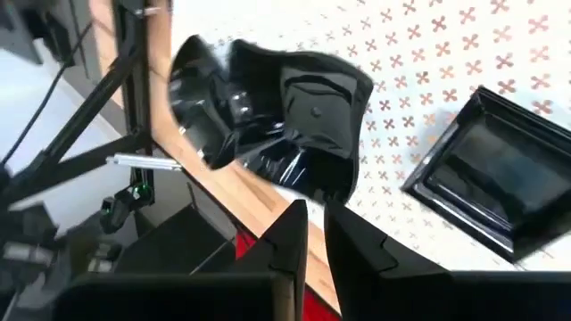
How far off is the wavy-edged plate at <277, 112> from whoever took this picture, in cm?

20 cm

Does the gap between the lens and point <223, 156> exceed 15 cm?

yes

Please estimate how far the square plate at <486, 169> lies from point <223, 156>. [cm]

18 cm

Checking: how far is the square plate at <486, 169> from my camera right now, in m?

0.13 m

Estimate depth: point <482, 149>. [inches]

5 in

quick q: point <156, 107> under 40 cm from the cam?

no

